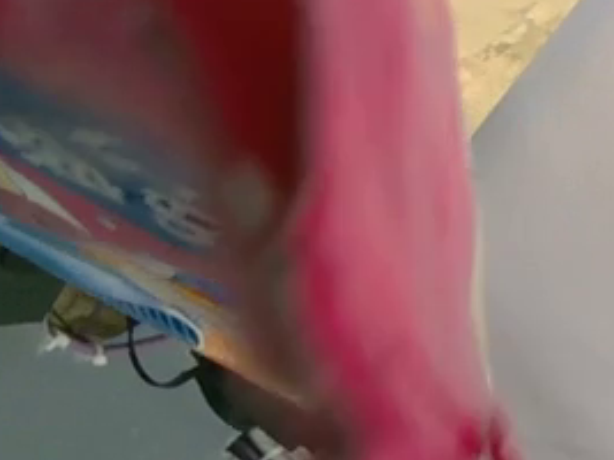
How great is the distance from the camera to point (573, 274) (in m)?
0.753

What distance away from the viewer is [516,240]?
783mm

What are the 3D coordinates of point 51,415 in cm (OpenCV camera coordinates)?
(-15.1, 11.5, 65.9)

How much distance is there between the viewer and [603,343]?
0.737 metres

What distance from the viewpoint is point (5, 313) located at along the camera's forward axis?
556 millimetres

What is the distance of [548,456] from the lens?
2.501ft

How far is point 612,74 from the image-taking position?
0.738m

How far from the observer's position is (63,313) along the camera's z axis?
1.925ft

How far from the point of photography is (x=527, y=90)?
778 mm

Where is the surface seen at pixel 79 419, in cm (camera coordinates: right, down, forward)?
(-14.1, 12.3, 68.4)

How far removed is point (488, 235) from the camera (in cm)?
79.7
